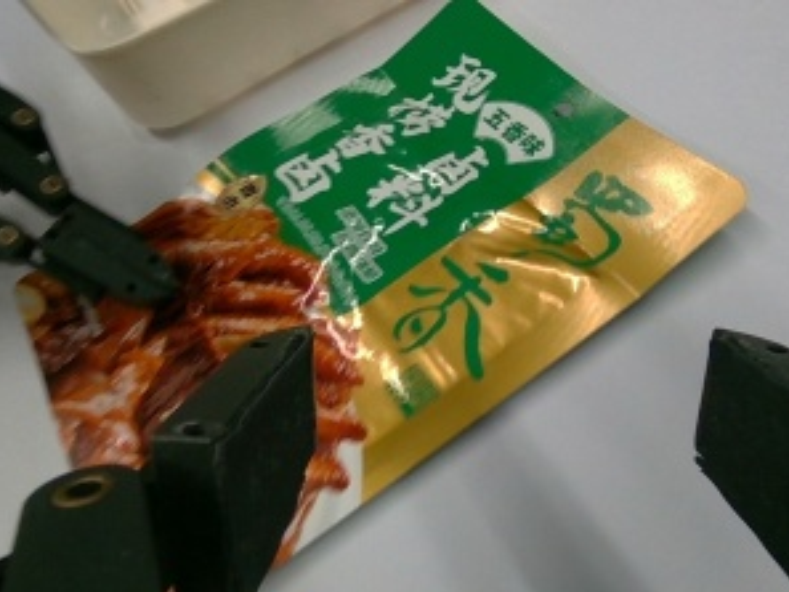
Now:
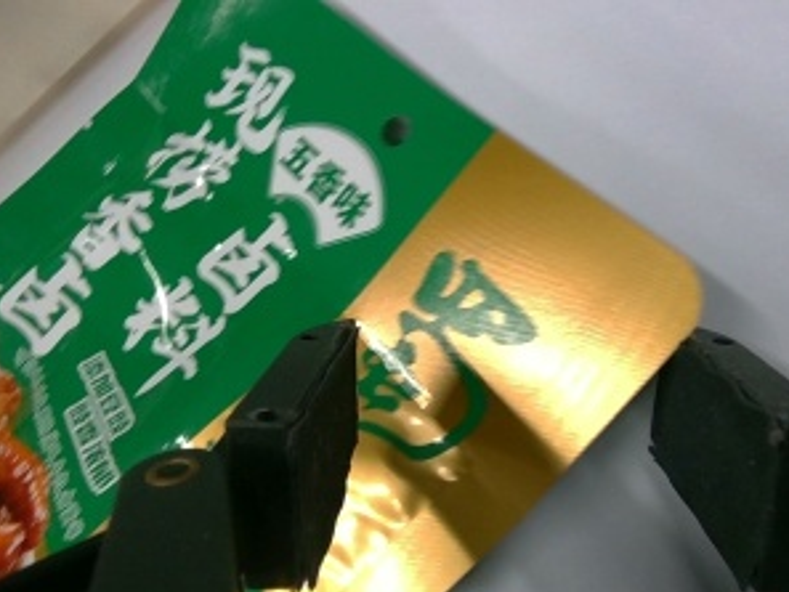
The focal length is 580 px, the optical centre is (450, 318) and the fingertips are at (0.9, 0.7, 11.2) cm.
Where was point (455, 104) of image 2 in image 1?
[604, 100]
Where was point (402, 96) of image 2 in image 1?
[569, 92]
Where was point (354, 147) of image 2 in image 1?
[535, 115]
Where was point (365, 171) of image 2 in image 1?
[541, 128]
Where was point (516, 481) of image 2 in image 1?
[638, 278]
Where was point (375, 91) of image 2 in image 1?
[551, 88]
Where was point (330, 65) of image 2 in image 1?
[521, 71]
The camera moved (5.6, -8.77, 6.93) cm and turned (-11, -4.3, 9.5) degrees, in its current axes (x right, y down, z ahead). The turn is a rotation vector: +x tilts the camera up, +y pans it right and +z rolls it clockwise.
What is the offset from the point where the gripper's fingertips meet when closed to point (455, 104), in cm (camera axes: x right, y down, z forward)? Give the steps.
Same point in image 1: (604, 100)
Lens distortion: small
Corrected for the turn = (604, 100) rotated by (11, 4.3, -9.5) degrees = (617, -76)
Disparity in y = -76 - 104 = -180 px
Pixels from centre = -76 - 318 = -394 px
Depth = (focal length × move down - pixels from centre × move ahead) / disparity = (580 × (-8.77) - (-394) × 6.93) / (-180) = (-5086.6 - (-2730.42)) / (-180) = -2356.18 / (-180) = 13.1 cm
Right of the camera = (x - centre x) × depth / focal length = (455 - 450) × 13.1 / 580 = 0.1 cm
Down from the camera = (y - centre y) × depth / focal length = (104 - 318) × 13.1 / 580 = -4.8 cm
Offset = (right, down, depth) - fingertips = (0.1, -4.8, 13.1) - (0.9, 0.7, 11.2) = (-0.8, -5.5, 1.9) cm
Between the fingers? no
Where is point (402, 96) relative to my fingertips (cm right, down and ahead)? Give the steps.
Same point in image 1: (569, 92)
Lens distortion: small
Corrected for the turn = (569, 92) rotated by (11, 4.3, -9.5) degrees = (576, -77)
Disparity in x = 576 - 402 = 174 px
Pixels from centre = 576 - 450 = 126 px
Depth = (focal length × move right - pixels from centre × move ahead) / disparity = (580 × 5.6 - 126 × 6.93) / 174 = (3248 - 873.18) / 174 = 2374.82 / 174 = 13.6 cm
Right of the camera = (x - centre x) × depth / focal length = (402 - 450) × 13.6 / 580 = -1.1 cm
Down from the camera = (y - centre y) × depth / focal length = (96 - 318) × 13.6 / 580 = -5.2 cm
Offset = (right, down, depth) - fingertips = (-1.1, -5.2, 13.6) - (0.9, 0.7, 11.2) = (-2.0, -5.9, 2.4) cm
Between the fingers? no
